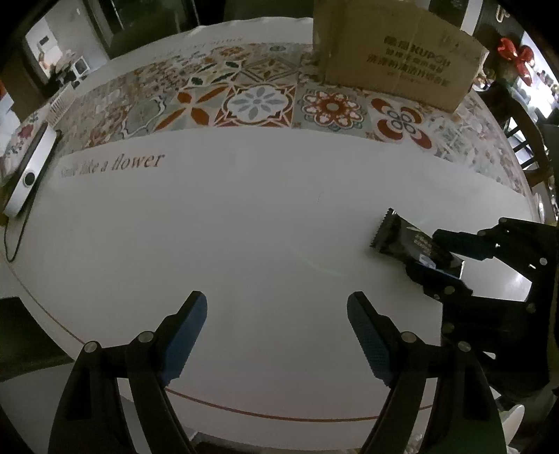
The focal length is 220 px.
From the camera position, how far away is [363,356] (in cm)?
13.0

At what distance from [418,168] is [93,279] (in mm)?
355

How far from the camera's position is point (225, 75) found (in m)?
0.250

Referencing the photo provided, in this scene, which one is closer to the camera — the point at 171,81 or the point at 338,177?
the point at 338,177

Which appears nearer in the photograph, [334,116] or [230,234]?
[230,234]

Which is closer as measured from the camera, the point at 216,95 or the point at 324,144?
the point at 324,144

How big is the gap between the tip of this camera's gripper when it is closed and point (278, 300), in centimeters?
2.0

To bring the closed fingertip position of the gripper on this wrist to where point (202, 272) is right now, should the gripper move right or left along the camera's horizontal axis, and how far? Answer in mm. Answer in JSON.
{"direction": "left", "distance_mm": 57}

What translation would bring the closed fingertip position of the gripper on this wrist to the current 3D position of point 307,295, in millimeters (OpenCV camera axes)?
(22, 6, 17)

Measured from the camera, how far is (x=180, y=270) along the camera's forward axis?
15.8cm

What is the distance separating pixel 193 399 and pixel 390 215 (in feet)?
0.694

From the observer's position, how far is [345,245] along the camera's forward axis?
6.23 inches

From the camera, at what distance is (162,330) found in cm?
7.5

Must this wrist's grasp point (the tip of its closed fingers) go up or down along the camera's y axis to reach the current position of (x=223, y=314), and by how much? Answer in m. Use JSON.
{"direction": "down", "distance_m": 0.021}

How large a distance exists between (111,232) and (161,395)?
0.635ft

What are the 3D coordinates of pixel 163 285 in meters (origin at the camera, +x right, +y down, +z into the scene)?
(-0.092, 0.039, 0.154)

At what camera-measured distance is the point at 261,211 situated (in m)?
0.170

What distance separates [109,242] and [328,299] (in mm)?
211

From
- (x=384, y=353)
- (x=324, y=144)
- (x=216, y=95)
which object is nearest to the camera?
(x=384, y=353)

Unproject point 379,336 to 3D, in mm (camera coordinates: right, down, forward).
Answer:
(41, 40, 73)

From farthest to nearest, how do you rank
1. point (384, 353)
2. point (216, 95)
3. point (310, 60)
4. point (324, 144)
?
point (310, 60), point (216, 95), point (324, 144), point (384, 353)

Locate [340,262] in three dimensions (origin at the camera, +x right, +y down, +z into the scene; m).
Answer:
(0.047, 0.018, 0.154)

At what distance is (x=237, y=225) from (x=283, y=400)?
139 millimetres

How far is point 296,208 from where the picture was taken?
0.557ft

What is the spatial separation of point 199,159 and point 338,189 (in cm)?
13.4

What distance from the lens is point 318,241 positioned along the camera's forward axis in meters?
0.160

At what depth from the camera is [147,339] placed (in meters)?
0.068
